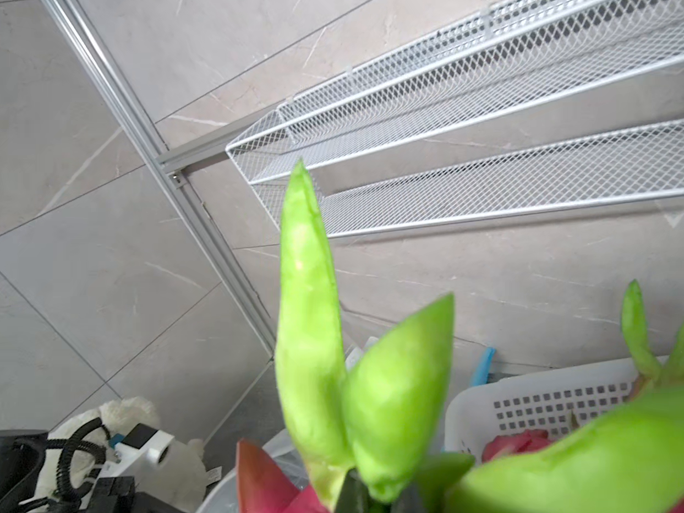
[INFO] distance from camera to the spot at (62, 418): 62 centimeters
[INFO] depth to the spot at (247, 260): 81 centimeters
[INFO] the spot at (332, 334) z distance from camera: 9 centimeters
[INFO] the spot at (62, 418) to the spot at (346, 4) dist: 69 centimeters
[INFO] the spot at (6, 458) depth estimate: 33 centimeters
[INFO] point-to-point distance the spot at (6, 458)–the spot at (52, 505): 6 centimeters
